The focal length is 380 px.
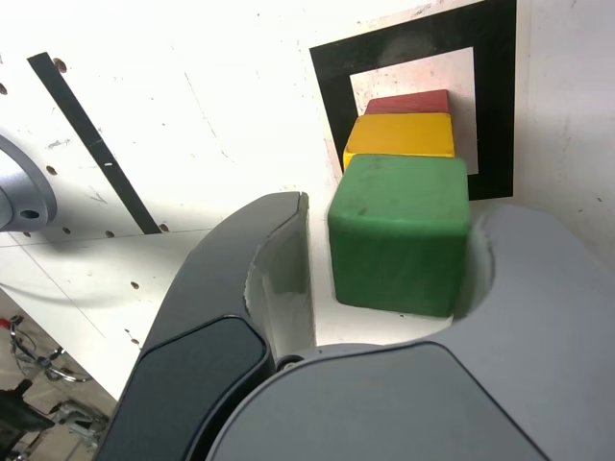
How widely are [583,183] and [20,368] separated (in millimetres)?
3090

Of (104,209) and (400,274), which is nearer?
(400,274)

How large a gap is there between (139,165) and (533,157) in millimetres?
261

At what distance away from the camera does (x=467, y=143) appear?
0.684 ft

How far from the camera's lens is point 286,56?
0.204 meters

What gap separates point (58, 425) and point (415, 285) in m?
3.767

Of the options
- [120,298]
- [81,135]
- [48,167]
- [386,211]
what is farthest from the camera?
[120,298]

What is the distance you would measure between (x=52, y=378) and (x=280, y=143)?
297.7cm

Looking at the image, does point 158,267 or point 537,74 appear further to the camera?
point 158,267

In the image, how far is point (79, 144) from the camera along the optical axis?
0.284 meters

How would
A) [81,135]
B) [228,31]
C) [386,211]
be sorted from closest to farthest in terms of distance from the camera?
[386,211] < [228,31] < [81,135]

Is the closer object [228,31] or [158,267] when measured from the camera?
[228,31]

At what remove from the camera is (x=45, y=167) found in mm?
309

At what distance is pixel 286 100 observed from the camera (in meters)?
0.220

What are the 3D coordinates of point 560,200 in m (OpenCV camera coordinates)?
(0.148, -0.018, 0.214)

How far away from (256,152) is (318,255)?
0.094 m

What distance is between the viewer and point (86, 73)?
0.244 meters

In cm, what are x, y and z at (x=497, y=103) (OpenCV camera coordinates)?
(9.9, -6.6, 19.2)

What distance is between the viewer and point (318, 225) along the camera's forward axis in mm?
272

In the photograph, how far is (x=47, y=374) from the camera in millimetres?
2400

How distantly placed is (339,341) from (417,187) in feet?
0.859

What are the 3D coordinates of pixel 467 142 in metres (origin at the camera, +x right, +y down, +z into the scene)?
(0.091, -0.049, 0.208)

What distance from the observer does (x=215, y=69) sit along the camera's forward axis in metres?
0.219
